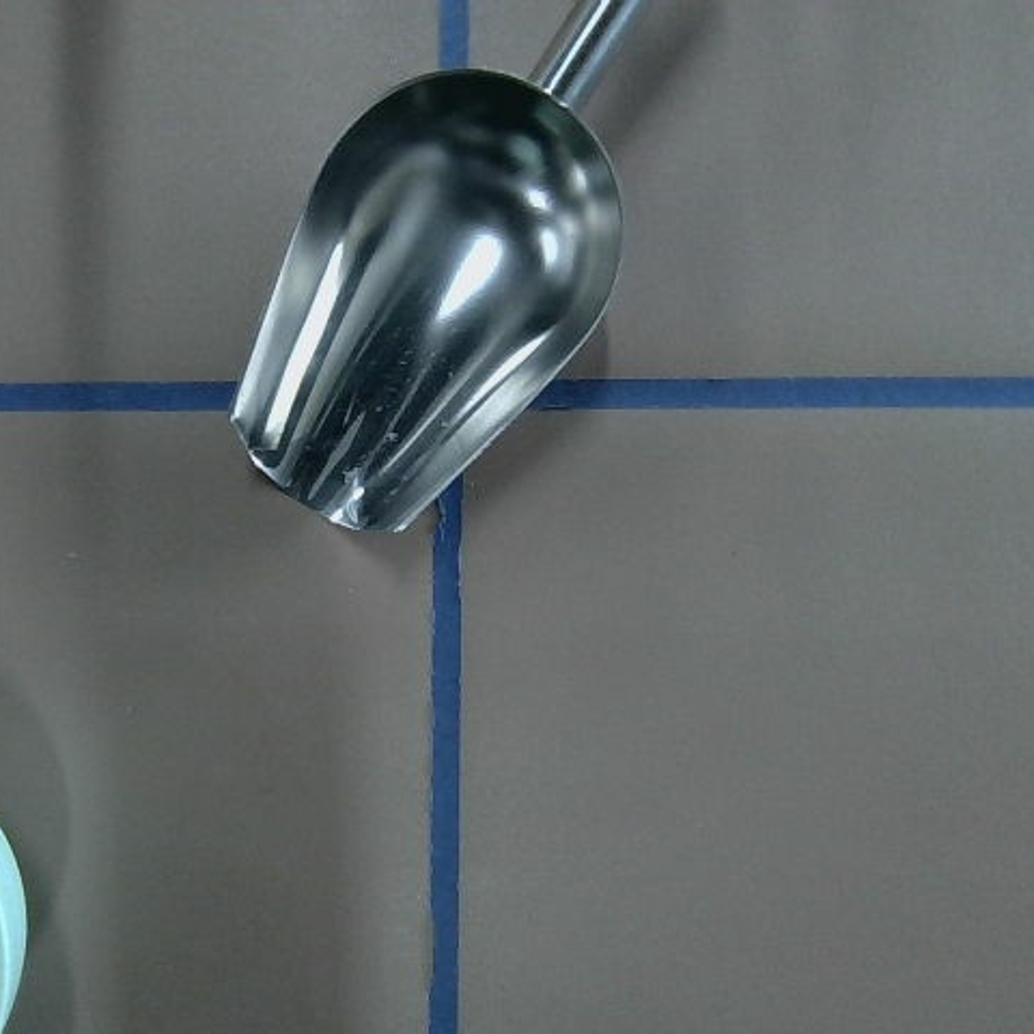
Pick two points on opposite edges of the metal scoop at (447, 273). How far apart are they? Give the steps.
Actual size: about 15.4 cm
Edge pixels: (340, 522), (539, 63)
Apparent size = sqrt((539 - 340)^2 + (522 - 63)^2) = 500 px
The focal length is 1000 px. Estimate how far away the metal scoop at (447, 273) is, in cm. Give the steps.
Distance from the camera = focal length * actual size / apparent size = 1000 * 15.4 / 500 = 30.8 cm
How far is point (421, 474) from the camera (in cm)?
32.2
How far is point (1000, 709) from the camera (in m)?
0.33
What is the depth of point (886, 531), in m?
0.33
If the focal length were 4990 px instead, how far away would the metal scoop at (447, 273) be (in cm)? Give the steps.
Distance from the camera = focal length * actual size / apparent size = 4990 * 15.4 / 500 = 153.7 cm
